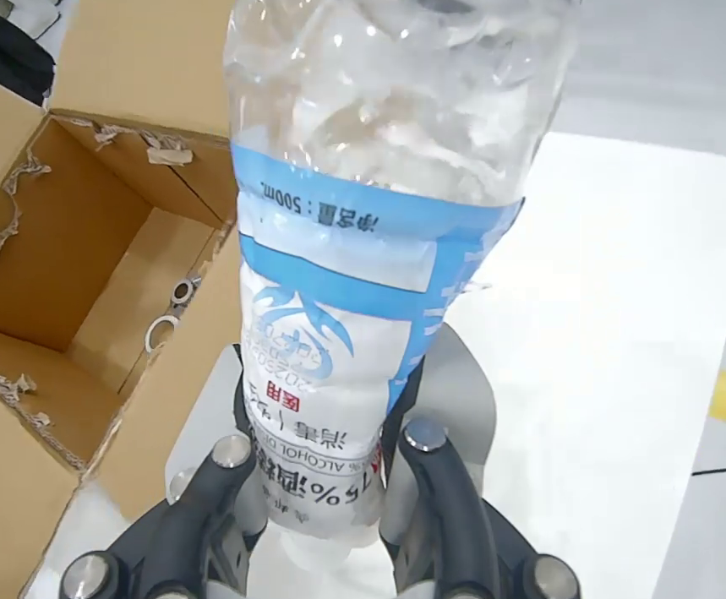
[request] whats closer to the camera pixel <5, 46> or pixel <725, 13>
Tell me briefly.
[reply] Pixel <725, 13> is nearer the lens.
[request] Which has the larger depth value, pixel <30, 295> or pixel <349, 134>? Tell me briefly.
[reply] Pixel <30, 295> is the more distant one.
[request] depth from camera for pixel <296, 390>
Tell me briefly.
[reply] That's 8.1 centimetres.
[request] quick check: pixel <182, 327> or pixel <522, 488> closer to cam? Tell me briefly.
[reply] Pixel <182, 327> is nearer the lens.
